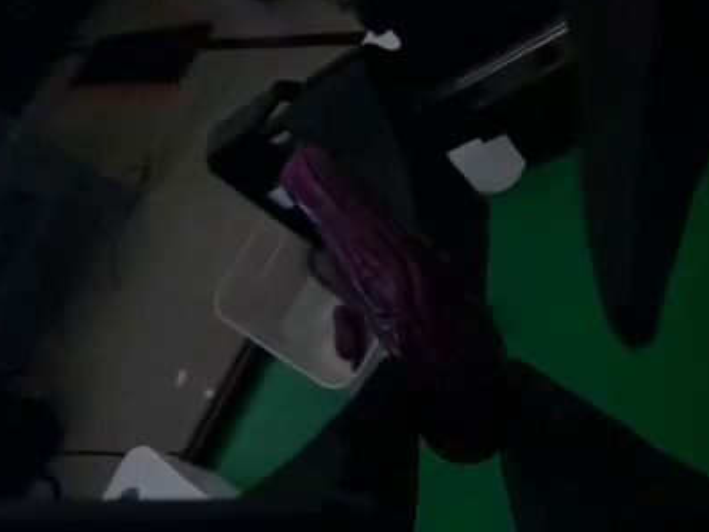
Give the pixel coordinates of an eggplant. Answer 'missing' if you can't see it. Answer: (390, 293)
